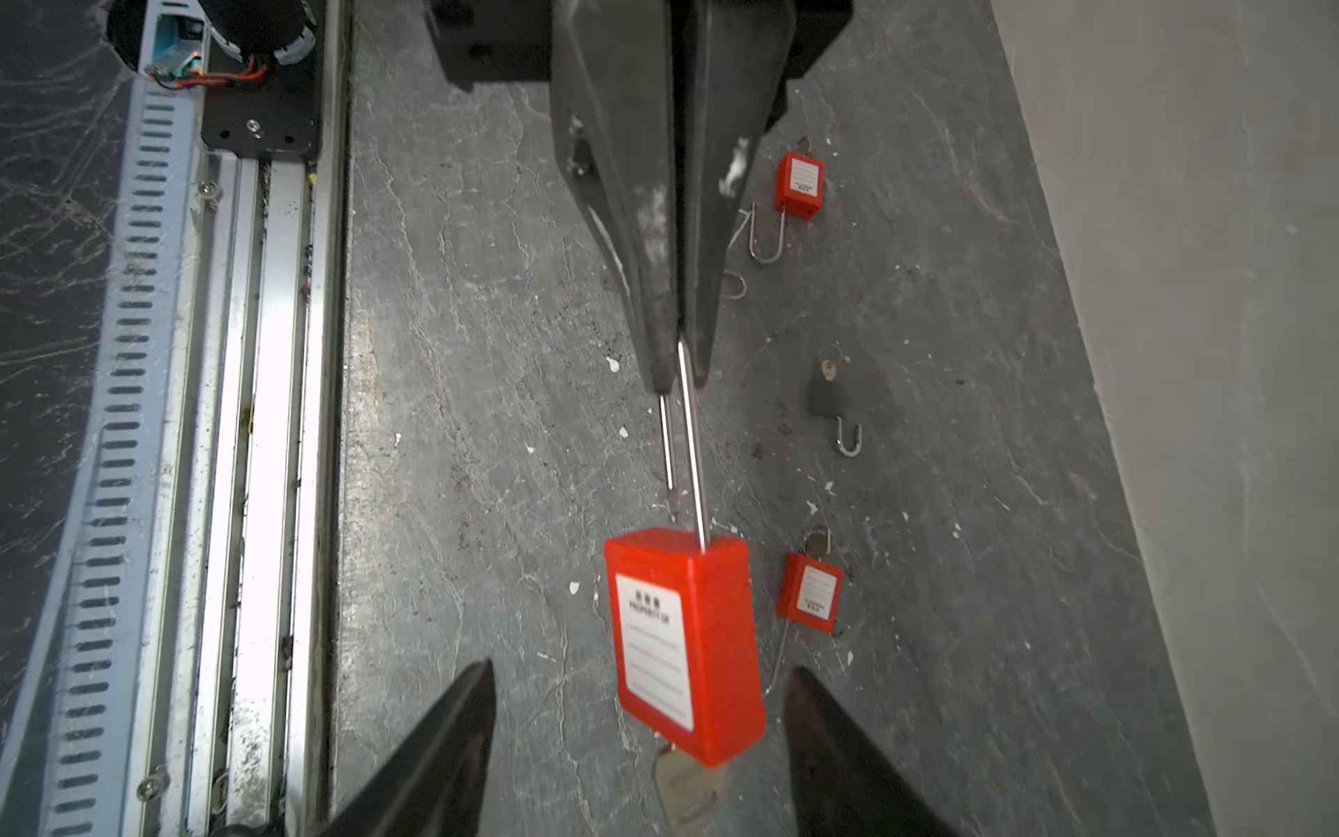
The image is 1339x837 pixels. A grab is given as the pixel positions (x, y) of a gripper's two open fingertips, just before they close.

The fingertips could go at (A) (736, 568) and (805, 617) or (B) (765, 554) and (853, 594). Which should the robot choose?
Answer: B

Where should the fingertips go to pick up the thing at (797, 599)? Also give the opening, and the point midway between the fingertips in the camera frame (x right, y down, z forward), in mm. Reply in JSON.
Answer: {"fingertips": [[774, 563], [842, 587]], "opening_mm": 62, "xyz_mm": [134, 116, 373]}

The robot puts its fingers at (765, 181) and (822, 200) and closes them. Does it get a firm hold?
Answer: Yes

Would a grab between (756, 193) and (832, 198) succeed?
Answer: Yes

